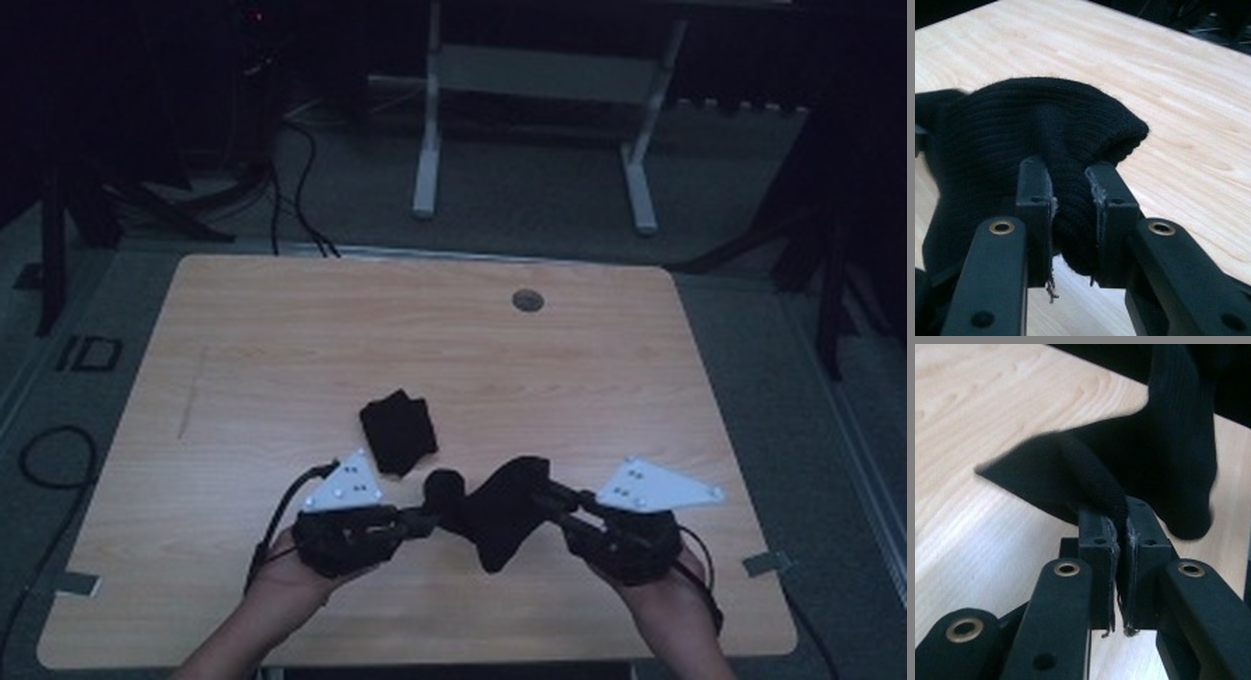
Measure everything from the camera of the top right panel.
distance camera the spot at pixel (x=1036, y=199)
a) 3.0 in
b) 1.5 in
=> a
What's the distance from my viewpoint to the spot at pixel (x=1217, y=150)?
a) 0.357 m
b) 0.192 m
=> a
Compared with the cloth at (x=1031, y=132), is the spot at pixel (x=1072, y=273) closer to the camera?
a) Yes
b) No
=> b
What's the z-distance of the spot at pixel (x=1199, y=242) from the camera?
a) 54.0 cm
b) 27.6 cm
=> b
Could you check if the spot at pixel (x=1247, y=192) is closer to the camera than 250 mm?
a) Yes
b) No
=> b
